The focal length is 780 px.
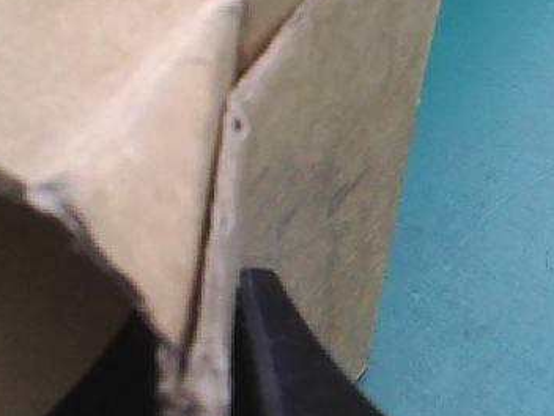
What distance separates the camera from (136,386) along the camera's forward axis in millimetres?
85

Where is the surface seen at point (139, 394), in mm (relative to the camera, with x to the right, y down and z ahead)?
(-15, 19, 84)

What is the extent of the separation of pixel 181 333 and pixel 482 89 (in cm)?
26.1

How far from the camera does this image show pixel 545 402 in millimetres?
255

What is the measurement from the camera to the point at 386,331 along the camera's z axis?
267 mm

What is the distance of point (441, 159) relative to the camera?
0.998 feet

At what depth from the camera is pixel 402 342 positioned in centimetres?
26.5

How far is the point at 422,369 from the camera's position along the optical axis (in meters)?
0.260

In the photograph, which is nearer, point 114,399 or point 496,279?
point 114,399

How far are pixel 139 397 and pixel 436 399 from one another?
18.7 centimetres

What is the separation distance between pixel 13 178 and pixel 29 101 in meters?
0.011

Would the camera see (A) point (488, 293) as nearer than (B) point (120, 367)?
No

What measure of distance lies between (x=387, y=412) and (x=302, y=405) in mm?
177

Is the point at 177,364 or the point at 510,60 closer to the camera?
the point at 177,364

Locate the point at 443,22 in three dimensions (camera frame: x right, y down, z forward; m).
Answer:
(0.073, -0.081, 0.343)

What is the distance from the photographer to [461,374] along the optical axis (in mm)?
260

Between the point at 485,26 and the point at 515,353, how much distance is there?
5.84 inches

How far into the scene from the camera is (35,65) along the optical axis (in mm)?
80

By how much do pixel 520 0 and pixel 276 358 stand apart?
11.78 inches

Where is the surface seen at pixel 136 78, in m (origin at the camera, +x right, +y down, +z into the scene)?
(-0.015, -0.014, 0.080)

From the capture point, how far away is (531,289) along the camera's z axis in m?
0.275
